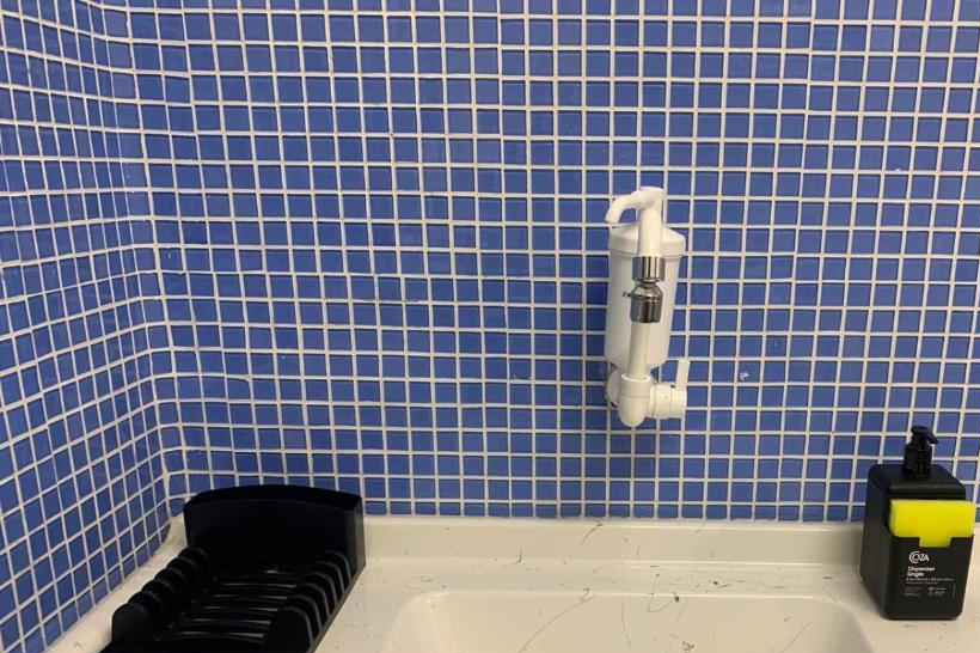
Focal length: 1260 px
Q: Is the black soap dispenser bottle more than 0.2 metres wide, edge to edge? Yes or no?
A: No.
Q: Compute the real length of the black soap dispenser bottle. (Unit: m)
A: 0.18
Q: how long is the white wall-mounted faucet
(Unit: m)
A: 0.22
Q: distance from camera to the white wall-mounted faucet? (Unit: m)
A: 1.14
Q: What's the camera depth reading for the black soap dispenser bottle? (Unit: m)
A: 1.21
